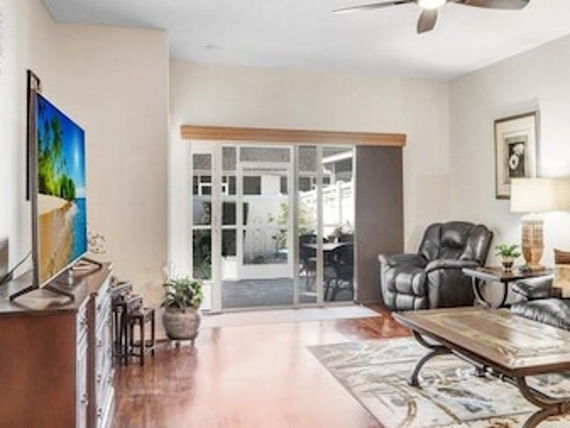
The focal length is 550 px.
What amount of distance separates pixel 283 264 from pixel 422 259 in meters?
1.60

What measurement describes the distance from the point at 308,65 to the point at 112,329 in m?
3.58

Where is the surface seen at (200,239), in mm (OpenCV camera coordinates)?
(-911, 272, 6134)

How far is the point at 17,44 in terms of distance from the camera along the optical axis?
3.67 meters

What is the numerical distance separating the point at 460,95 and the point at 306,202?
233 cm

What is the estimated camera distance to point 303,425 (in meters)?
3.11

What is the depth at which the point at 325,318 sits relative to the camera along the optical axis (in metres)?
5.81

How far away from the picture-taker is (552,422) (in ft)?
9.76

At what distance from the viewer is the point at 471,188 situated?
639cm

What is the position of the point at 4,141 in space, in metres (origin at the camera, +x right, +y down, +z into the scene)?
(-1.64, -0.43, 3.35)

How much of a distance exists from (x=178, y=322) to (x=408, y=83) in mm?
4006

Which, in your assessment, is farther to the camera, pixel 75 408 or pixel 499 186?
pixel 499 186

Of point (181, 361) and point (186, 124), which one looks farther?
point (186, 124)

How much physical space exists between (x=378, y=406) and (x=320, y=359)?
1070mm

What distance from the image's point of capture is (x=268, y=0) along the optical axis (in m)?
4.11

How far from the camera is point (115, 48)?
4.86m

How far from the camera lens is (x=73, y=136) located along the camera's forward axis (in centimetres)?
316

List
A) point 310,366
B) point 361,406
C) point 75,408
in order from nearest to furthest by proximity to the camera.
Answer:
point 75,408, point 361,406, point 310,366

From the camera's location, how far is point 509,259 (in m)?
4.94

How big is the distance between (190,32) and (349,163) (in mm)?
2532

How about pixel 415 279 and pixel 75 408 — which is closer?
pixel 75 408

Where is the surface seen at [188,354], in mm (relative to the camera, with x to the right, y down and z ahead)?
(-770, 1139, 4582)

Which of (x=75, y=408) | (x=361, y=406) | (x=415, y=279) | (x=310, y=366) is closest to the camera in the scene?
(x=75, y=408)
